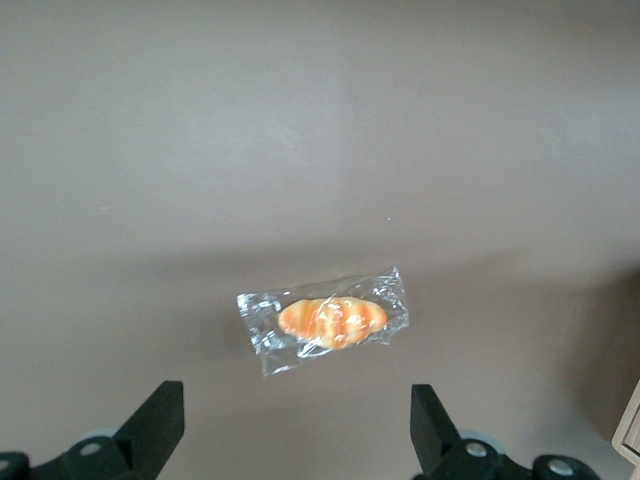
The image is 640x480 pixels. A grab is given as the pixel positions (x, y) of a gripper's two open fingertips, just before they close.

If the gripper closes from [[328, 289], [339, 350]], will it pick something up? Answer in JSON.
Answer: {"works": true}

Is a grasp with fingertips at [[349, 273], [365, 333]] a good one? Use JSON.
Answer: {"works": false, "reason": "slips"}

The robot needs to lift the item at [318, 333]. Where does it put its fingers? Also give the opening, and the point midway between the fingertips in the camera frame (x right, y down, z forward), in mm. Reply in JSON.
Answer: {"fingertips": [[330, 288], [338, 351]], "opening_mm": 88, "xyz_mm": [15, 97, 502]}

